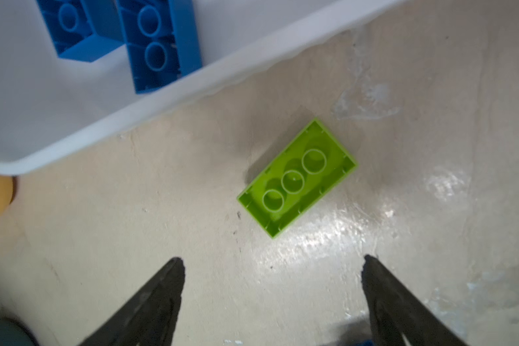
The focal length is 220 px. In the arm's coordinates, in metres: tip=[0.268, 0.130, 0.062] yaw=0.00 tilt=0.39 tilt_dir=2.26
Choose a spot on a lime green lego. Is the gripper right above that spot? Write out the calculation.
Lime green lego: pixel (298, 177)
Going straight down, the gripper lands at: (291, 229)
Gap right in the image ≈ 0.004 m
Gap up in the image ≈ 0.029 m
Image right, in the arm's axes = (cos(yaw), sin(yaw)) = (cos(0.00), sin(0.00)) = (1.000, 0.000)
Image up, in the arm's axes = (-sin(yaw), cos(yaw)) = (0.000, 1.000)
Move = gap right × image right + gap up × image up = 0.004 × (1.000, 0.000) + 0.029 × (0.000, 1.000) = (0.004, 0.029) m
Target = tip + move = (0.268, 0.130) + (0.004, 0.029) = (0.272, 0.159) m
Length of the move = √(0.004² + 0.029²) = 0.029 m
Lined up (within 0.02 m)? 0.029 ≥ 0.02, so no
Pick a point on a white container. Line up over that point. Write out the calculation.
White container: pixel (201, 88)
Going straight down, the gripper lands at: (291, 229)
Gap right in the image ≈ -0.017 m
Gap up in the image ≈ 0.071 m
Image right, in the arm's axes = (cos(yaw), sin(yaw)) = (cos(0.00), sin(0.00)) = (1.000, 0.000)
Image up, in the arm's axes = (-sin(yaw), cos(yaw)) = (0.000, 1.000)
Move = gap right × image right + gap up × image up = -0.017 × (1.000, 0.000) + 0.071 × (0.000, 1.000) = (-0.017, 0.071) m
Target = tip + move = (0.268, 0.130) + (-0.017, 0.071) = (0.251, 0.201) m
Length of the move = √((-0.017)² + 0.071²) = 0.073 m
Already lined up (within 0.02 m)? 0.073 ≥ 0.02, so no
